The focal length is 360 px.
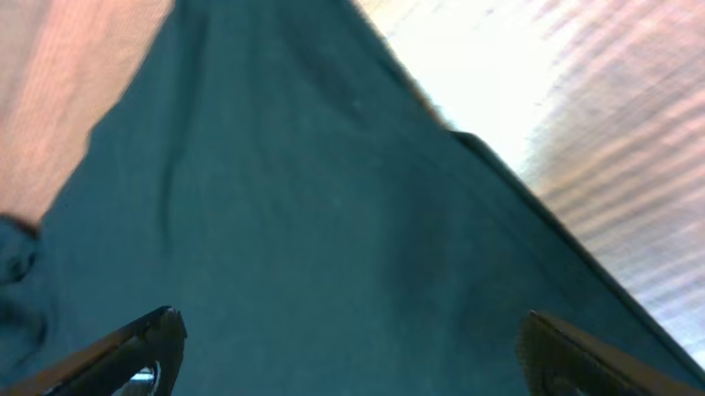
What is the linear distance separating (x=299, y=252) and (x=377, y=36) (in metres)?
0.145

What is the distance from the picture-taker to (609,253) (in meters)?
0.171

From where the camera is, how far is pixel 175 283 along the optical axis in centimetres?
30.2

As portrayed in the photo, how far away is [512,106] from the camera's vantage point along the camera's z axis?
179mm

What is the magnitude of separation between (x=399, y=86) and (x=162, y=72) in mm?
190

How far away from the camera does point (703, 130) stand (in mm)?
151

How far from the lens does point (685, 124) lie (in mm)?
153

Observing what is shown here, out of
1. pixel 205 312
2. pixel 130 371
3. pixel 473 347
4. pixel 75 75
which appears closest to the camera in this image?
pixel 130 371

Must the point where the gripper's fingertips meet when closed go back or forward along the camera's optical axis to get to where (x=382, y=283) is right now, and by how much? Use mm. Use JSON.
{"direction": "forward", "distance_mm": 127}

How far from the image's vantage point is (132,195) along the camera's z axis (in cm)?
30.9

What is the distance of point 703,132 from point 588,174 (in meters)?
0.044

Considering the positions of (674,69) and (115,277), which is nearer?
(674,69)

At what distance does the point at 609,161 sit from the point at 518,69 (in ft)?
0.200

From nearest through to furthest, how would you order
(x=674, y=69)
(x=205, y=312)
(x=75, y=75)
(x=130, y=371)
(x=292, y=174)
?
(x=130, y=371) < (x=674, y=69) < (x=292, y=174) < (x=205, y=312) < (x=75, y=75)

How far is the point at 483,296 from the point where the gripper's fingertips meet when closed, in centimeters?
12.9

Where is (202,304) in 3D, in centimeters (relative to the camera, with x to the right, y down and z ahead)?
(-12.1, 8.8, 29.1)

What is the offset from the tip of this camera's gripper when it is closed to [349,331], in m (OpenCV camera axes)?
(0.000, 0.055, 0.142)

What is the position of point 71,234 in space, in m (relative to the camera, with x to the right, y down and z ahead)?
(-0.281, 0.039, 0.357)

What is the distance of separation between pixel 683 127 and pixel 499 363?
0.478ft

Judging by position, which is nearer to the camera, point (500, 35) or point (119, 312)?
point (500, 35)

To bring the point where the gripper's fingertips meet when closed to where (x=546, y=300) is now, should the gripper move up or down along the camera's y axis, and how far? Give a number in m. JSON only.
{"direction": "down", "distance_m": 0.020}

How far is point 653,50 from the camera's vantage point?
15.4 centimetres

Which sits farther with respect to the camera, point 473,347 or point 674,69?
point 473,347

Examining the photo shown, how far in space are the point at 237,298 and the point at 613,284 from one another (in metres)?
0.240

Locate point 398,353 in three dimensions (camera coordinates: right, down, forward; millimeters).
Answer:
(31, 99, 225)

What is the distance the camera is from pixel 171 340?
0.296ft

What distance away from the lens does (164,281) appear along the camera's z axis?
30.7 centimetres
